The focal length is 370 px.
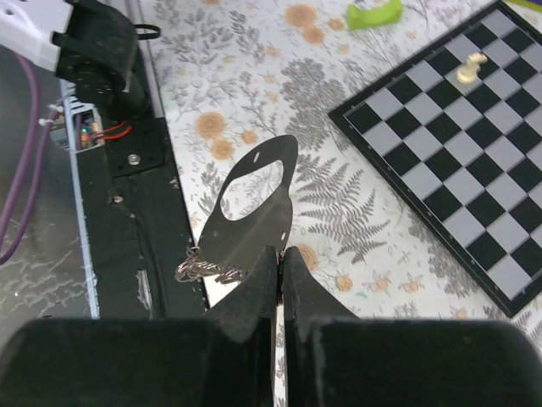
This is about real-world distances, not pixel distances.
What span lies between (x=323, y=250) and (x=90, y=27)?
0.342 metres

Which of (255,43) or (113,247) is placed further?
(255,43)

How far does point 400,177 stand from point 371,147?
51 millimetres

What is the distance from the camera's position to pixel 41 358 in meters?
0.032

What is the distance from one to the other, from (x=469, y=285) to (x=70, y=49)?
48.9 cm

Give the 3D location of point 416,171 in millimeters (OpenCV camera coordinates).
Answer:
(176, -38, 436)

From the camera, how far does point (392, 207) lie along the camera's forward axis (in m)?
0.444

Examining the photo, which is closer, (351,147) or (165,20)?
(351,147)

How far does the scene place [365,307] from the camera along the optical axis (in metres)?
0.410

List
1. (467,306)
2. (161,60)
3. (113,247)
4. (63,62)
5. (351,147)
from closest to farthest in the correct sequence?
1. (63,62)
2. (467,306)
3. (113,247)
4. (351,147)
5. (161,60)

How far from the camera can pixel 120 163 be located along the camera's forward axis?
0.471m

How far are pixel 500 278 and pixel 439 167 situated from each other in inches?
5.63

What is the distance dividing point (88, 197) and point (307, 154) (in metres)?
0.281

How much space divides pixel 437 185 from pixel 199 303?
1.022 feet

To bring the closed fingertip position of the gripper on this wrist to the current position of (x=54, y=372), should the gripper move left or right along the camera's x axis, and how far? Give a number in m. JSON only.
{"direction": "left", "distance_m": 0.023}

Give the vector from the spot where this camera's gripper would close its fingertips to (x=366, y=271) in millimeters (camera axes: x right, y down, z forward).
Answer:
(107, 59, 273)

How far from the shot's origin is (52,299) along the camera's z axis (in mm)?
426

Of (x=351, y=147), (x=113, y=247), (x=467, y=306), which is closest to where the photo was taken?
(x=467, y=306)

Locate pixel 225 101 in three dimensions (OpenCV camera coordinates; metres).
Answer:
(-0.061, -0.139, 0.502)

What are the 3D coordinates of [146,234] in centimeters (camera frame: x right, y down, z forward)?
(-14.9, 3.7, 44.5)

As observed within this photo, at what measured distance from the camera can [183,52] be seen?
530 mm

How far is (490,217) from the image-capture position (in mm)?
414

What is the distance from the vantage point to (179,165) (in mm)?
475

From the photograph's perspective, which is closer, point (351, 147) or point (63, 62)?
point (63, 62)

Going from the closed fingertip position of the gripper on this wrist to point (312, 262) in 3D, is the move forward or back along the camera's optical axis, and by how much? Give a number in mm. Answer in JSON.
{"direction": "forward", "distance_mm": 279}

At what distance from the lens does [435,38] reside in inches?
20.45

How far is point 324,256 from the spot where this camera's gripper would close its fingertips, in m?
0.290
